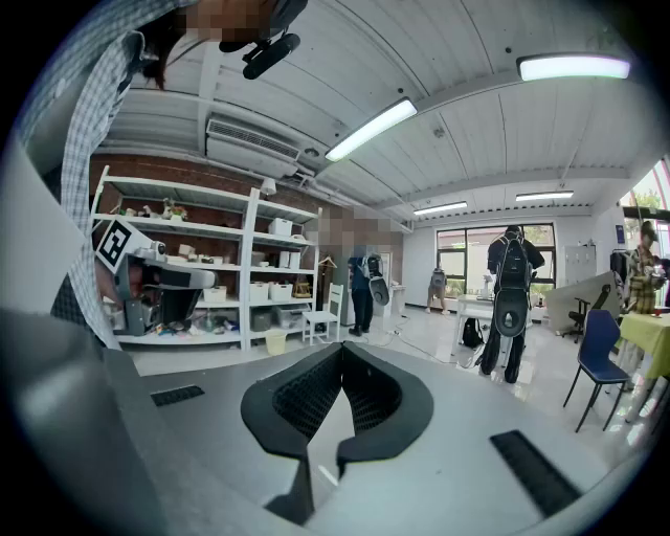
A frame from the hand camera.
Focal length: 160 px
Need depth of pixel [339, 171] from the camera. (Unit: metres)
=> 2.60
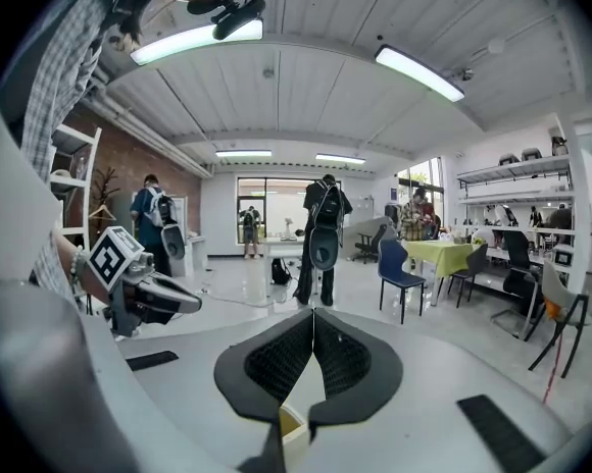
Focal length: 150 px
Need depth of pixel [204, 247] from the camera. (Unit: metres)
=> 3.70
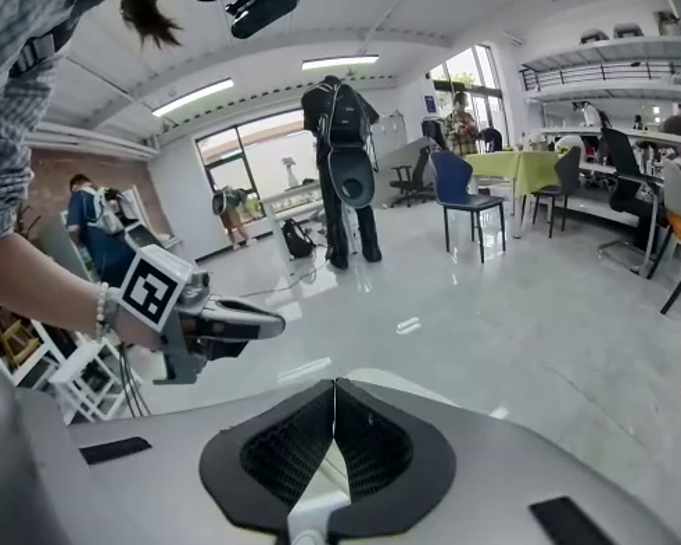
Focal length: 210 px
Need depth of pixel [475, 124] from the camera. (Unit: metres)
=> 2.25
